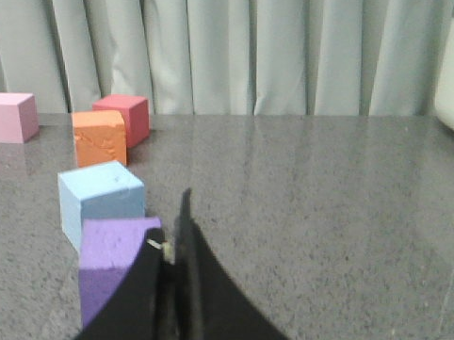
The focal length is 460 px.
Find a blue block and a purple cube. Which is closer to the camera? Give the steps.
Blue block: at (102, 191), depth ≈ 39.9 cm
Purple cube: at (112, 241), depth ≈ 32.7 cm
Compare the depths: 32.7 < 39.9
Answer: purple cube
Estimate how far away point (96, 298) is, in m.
0.306
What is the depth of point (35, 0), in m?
0.764
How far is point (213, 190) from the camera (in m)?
0.530
